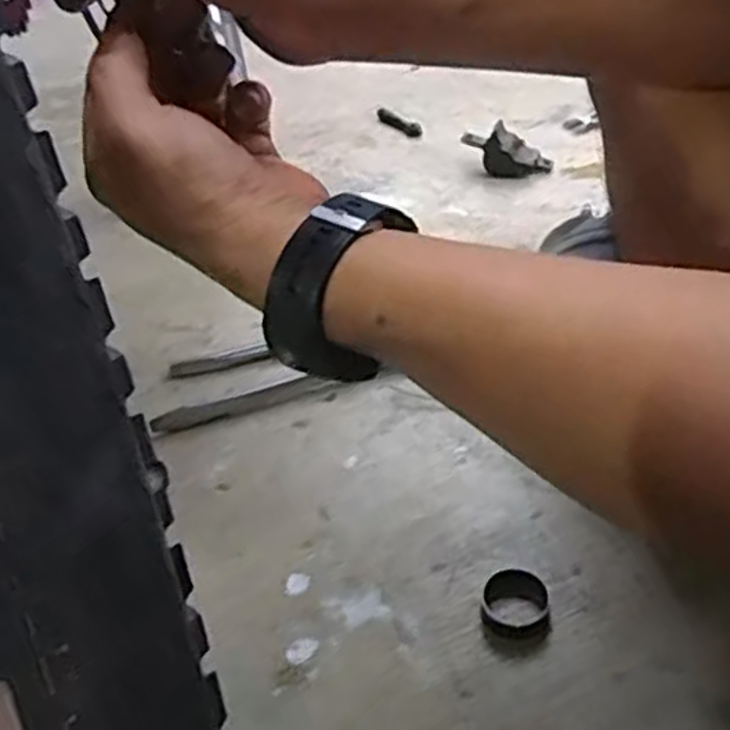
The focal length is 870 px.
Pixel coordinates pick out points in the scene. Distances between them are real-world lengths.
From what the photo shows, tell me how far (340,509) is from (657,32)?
28.1 centimetres

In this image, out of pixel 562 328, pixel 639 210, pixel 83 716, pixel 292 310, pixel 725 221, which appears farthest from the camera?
pixel 639 210

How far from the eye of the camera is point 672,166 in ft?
1.236

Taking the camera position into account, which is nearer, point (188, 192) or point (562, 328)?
point (562, 328)

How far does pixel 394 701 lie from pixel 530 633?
6.8cm

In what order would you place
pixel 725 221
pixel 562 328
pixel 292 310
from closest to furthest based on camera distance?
1. pixel 562 328
2. pixel 292 310
3. pixel 725 221

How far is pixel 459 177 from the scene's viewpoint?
0.777 meters

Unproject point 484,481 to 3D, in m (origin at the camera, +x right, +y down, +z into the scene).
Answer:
(0.066, 0.062, 0.472)

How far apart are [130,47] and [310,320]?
135mm

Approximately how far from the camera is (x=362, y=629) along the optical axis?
0.407 metres

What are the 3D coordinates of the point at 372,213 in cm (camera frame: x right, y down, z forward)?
(0.3, -5.7, 32.0)

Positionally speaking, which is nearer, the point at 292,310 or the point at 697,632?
the point at 292,310

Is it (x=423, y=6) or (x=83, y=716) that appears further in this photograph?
(x=423, y=6)

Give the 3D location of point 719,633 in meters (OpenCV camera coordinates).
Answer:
(0.158, 0.119, 0.387)

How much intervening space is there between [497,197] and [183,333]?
30.5 centimetres

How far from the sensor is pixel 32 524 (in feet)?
0.444

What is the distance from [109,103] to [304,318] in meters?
0.112

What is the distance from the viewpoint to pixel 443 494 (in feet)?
1.536

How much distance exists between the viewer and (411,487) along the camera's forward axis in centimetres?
47.4

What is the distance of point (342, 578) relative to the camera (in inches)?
17.02

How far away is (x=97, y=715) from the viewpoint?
144mm

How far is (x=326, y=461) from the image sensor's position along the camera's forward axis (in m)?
0.498

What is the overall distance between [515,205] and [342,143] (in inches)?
8.45
